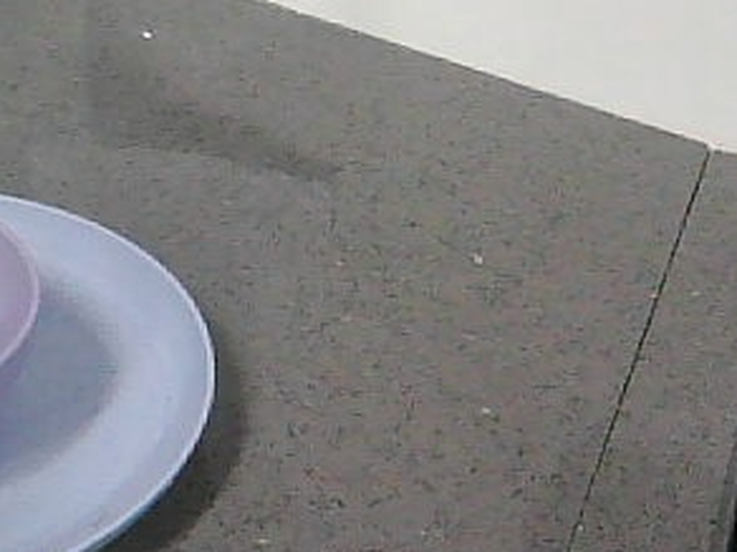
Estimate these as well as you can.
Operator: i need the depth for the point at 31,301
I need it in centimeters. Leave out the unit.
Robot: 45.9
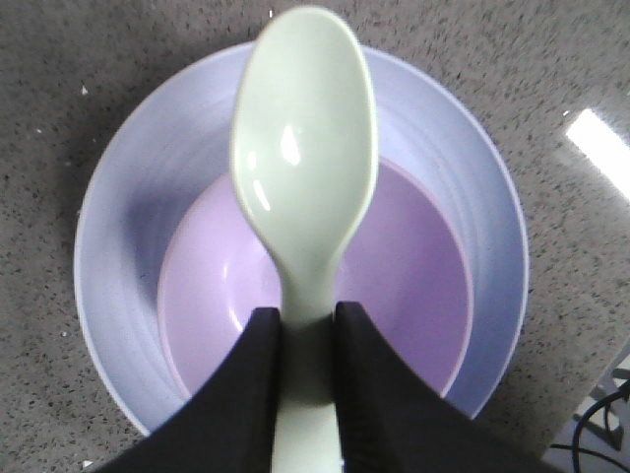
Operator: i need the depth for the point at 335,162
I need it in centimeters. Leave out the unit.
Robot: 11.9
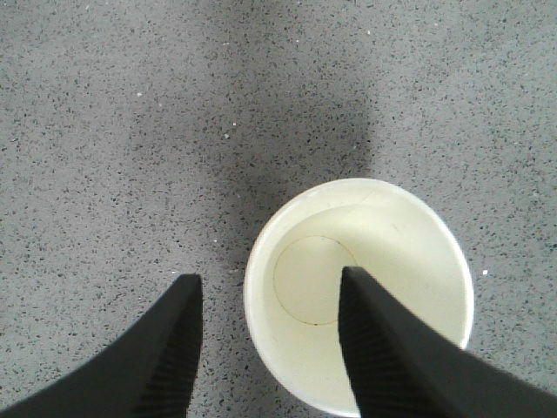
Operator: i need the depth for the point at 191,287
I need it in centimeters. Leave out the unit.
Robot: 10.4
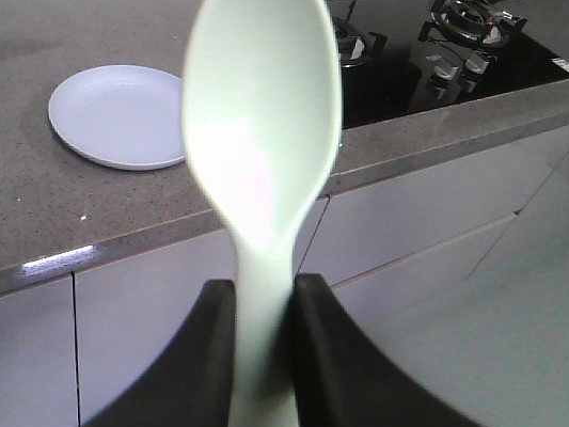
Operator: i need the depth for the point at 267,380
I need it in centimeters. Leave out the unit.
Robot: 11.4
